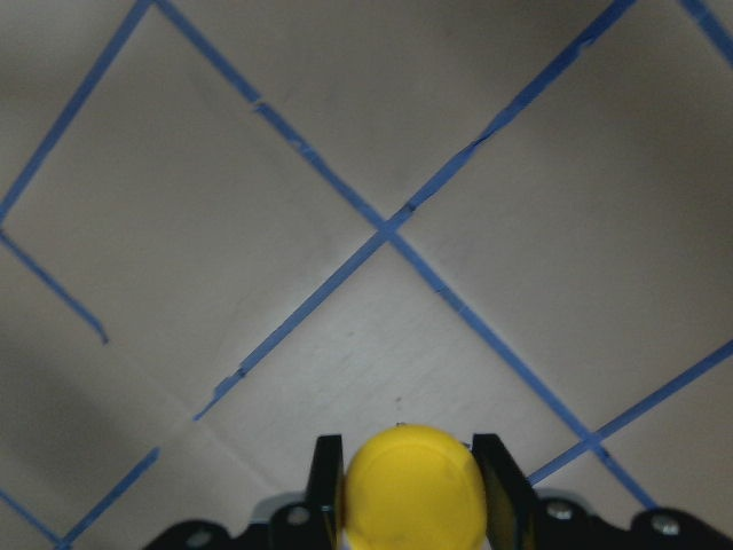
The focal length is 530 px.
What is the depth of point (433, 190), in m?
0.369
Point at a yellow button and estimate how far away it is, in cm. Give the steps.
Location: (414, 492)
Endpoints: (345, 487), (482, 487)
Size in the image = 482 − 345 = 137 px
True size ≈ 3.6 cm
Distance from the camera = focal length × true size ÷ size in the image = 530 × 3.6 ÷ 137 = 13.9 cm
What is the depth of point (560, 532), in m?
0.104
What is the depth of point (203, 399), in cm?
41.2
